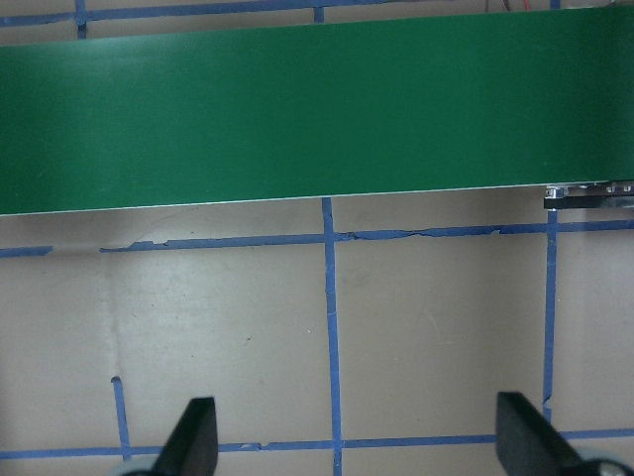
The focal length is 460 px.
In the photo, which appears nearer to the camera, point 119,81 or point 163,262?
point 119,81

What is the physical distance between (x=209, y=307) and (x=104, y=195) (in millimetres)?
164

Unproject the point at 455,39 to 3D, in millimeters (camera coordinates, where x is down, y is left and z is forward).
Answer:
(-172, -118, 398)

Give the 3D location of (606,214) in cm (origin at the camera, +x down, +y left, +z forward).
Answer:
(-2.5, -30.5, 48.7)

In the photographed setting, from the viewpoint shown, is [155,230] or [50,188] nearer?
[50,188]

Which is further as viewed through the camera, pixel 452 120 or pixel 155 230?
pixel 155 230

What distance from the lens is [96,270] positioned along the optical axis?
504 mm

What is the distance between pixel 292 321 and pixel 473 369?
209mm

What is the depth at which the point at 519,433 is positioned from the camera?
5.00 inches

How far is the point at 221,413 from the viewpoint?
528 mm

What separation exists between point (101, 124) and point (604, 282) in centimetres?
53.4

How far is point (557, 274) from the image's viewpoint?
19.60 inches

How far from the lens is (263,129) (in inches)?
16.28

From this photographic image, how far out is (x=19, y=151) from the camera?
1.366 ft

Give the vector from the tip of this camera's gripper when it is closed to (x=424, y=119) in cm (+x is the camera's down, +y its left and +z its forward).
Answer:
(-16.2, -8.1, 24.8)

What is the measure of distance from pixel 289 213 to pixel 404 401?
9.79 inches

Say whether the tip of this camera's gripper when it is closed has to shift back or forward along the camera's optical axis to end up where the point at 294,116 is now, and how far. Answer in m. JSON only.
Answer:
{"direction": "forward", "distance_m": 0.251}

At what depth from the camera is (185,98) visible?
0.411m

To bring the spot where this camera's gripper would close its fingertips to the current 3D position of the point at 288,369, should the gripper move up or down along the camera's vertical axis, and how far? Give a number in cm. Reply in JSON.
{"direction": "down", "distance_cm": 9.0}

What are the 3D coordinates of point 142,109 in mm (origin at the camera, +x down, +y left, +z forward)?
(-115, 159, 413)

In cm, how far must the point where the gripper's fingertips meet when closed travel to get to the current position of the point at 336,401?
38.6

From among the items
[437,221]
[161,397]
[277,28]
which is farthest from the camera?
[161,397]

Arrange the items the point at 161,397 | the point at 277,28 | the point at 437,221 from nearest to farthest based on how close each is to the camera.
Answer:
the point at 277,28 → the point at 437,221 → the point at 161,397

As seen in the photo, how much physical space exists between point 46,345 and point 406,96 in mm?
470

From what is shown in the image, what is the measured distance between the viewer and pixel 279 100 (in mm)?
410

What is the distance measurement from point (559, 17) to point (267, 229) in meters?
0.333

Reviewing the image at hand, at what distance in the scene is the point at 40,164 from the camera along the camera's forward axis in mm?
418
